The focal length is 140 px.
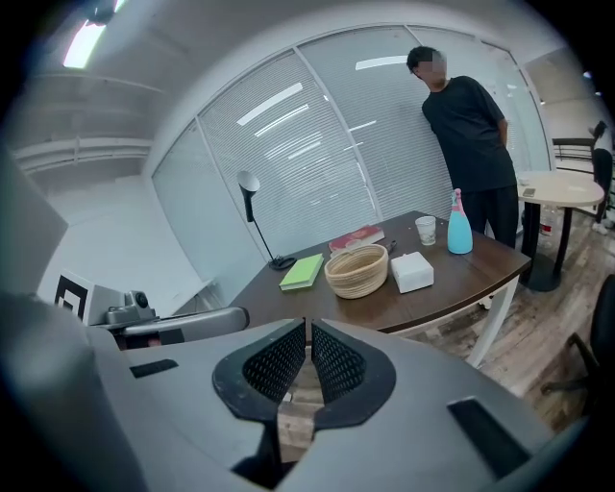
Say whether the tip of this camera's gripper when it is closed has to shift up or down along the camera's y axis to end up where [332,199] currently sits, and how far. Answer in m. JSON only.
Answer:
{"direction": "up", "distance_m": 0.405}

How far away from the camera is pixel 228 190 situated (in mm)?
1127

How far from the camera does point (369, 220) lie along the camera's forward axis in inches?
40.73

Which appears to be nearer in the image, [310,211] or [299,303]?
[299,303]

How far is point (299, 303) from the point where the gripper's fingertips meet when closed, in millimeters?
414

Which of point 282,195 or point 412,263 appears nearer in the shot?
point 412,263

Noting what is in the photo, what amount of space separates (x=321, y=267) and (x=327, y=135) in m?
0.903

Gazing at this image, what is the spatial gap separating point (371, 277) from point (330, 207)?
2.557 ft

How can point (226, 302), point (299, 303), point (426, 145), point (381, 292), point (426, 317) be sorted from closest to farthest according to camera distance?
1. point (426, 317)
2. point (381, 292)
3. point (299, 303)
4. point (426, 145)
5. point (226, 302)

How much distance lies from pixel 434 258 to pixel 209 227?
67.10 inches

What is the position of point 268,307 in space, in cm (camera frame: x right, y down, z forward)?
(-16.2, 24.1, 54.9)

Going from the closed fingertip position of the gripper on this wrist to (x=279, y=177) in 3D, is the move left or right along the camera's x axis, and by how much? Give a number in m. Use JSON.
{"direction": "left", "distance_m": 0.218}

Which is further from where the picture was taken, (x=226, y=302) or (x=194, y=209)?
(x=226, y=302)

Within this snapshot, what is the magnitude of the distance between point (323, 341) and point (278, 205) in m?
1.121

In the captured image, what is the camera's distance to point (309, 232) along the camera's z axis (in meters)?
1.141

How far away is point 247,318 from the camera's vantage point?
12.0cm

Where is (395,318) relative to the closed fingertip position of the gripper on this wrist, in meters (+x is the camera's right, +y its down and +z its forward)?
(0.199, 0.106, 0.169)

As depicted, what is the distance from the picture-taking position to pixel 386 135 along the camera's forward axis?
0.797 m

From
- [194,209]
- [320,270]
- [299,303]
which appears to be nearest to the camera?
[299,303]

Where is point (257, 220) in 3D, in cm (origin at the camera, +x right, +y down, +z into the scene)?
(-44.0, -22.8, 118.4)

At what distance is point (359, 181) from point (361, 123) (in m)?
0.423

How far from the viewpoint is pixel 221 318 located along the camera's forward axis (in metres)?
0.103

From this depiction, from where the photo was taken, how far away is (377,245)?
44.5 centimetres

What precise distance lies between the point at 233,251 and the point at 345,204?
3.706ft

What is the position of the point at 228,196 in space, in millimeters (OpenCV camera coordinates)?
(-712, -449, 1148)

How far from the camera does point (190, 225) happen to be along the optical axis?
1.332 m

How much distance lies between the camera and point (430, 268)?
0.284m
